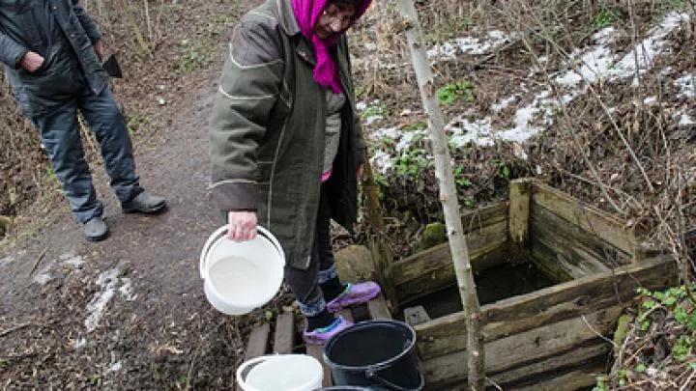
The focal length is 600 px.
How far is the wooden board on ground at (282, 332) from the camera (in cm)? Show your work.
Edge pixels: (286, 311), (282, 354)
Real size ≈ 22.8 cm
Size in pixels = √((286 - 282)² + (354 - 311)²) = 43 px
Depth = focal length × real size / size in pixels = 600 × 22.8 / 43 = 318.1 cm
